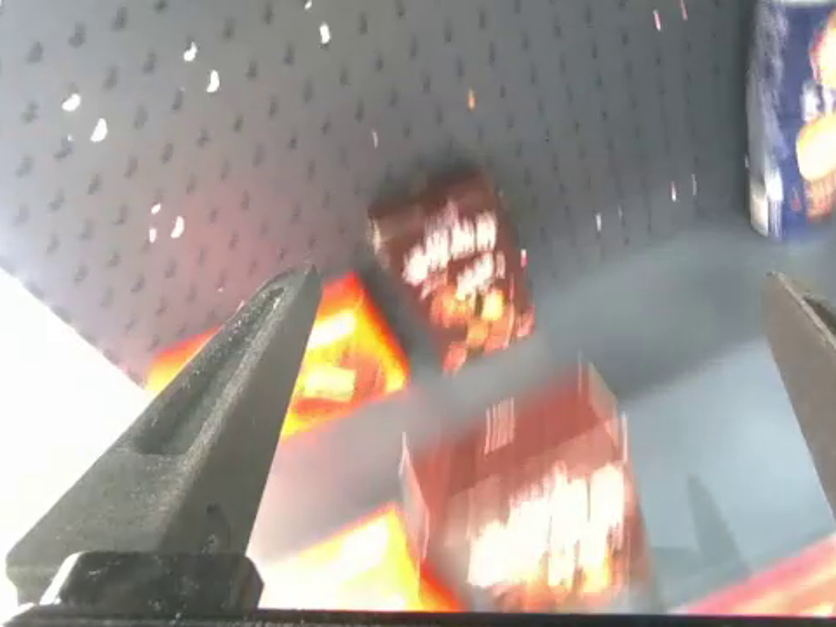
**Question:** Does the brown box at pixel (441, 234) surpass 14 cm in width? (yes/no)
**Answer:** no

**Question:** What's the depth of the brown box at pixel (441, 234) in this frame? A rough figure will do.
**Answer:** around 40 cm

